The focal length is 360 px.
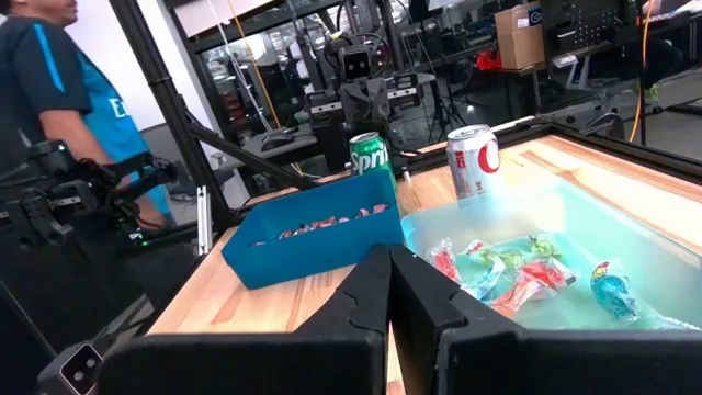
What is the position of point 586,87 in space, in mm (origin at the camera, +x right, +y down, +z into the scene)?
(1965, -951, 3039)

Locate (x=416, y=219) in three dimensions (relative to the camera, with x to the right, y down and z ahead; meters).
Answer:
(0.068, 0.026, 0.419)

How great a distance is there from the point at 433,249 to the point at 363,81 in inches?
11.75

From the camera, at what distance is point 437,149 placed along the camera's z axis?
80.7 cm

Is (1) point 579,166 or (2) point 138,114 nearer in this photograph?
(1) point 579,166

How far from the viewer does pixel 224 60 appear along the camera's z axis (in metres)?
3.449

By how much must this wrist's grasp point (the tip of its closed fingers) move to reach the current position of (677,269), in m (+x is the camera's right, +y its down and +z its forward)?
(0.274, 0.046, 0.205)

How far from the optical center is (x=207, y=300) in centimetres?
51.3

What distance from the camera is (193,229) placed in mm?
809

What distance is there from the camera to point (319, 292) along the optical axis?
0.447 metres

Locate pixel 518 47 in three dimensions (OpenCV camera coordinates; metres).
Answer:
(1.027, -0.962, 2.268)

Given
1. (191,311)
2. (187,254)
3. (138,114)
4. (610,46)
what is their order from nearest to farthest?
(191,311) < (187,254) < (610,46) < (138,114)

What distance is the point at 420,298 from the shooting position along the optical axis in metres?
0.070

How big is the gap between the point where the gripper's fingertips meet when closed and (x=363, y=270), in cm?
2.6

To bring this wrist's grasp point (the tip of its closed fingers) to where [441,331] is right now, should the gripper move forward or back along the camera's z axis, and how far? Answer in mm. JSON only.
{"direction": "back", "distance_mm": 50}

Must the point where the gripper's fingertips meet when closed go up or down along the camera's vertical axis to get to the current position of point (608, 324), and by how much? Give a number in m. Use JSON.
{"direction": "down", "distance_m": 0.081}

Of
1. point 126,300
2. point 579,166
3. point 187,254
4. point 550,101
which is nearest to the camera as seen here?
point 579,166

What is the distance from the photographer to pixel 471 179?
0.461 m

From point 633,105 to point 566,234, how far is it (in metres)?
3.473

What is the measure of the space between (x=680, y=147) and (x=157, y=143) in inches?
157.31

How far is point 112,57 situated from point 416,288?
345.3cm

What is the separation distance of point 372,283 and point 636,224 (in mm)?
419

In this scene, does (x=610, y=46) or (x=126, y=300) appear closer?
(x=610, y=46)

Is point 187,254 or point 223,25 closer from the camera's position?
point 187,254

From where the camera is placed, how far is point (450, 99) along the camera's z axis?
3448mm

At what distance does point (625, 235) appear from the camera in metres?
0.367

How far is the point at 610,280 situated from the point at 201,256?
25.60 inches
